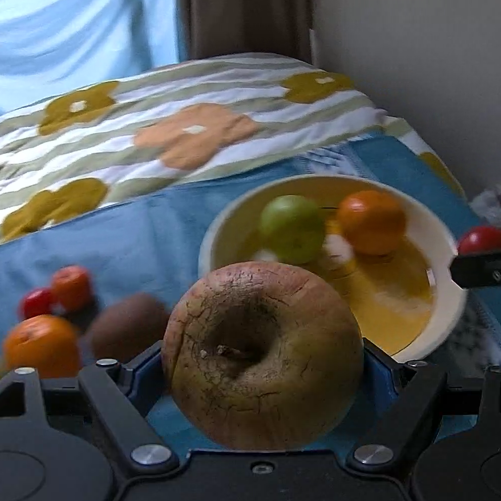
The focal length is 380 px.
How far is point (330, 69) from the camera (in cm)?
131.6
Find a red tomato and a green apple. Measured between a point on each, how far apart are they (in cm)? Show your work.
Red tomato: pixel (37, 303), depth ≈ 26.9 cm
Green apple: pixel (293, 221), depth ≈ 28.0 cm
Difference in the image plane ≈ 21.7 cm
Depth difference = 28.0 − 26.9 = 1.1 cm
Total distance = √(difference in the image plane² + depth difference²) = √(21.7² + 1.1²) = 21.7 cm
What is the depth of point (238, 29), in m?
1.283
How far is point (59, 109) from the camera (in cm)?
100.2
